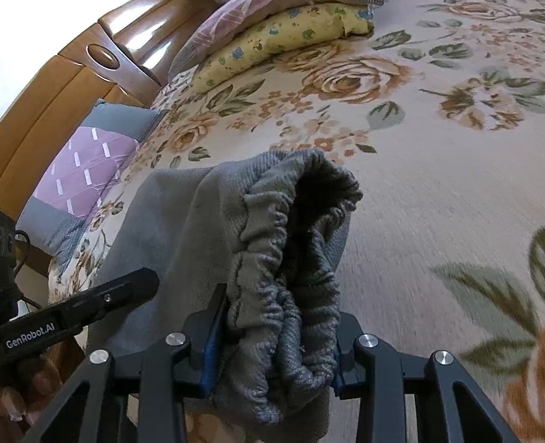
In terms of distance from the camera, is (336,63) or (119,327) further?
(336,63)

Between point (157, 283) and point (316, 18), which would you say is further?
point (316, 18)

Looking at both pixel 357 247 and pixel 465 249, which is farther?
pixel 357 247

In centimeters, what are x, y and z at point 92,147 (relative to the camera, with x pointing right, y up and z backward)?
(-60.2, 24.7, -70.3)

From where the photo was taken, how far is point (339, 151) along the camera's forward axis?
259mm

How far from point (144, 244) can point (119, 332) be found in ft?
0.219

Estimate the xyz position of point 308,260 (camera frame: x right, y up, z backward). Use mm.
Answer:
(13, -14, -92)

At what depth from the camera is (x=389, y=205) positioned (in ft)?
0.630

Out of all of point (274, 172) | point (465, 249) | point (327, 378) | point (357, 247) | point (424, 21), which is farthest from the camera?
point (424, 21)

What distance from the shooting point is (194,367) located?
0.068 m

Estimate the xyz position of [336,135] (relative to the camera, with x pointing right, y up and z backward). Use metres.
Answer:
(0.071, 0.095, -0.276)

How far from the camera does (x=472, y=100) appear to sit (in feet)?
0.625

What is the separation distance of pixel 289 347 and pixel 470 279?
0.424 ft

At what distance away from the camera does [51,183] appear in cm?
63.3

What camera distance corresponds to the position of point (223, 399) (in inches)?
3.04

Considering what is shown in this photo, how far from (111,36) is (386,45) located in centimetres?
120.9

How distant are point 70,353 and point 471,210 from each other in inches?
35.81

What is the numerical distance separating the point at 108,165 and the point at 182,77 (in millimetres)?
580

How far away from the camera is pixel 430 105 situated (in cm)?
22.0

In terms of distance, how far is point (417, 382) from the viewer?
0.062 m

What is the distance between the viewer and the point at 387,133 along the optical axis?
0.234 metres

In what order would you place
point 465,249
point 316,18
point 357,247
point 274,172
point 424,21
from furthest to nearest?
1. point 316,18
2. point 424,21
3. point 357,247
4. point 465,249
5. point 274,172

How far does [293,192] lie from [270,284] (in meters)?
0.030
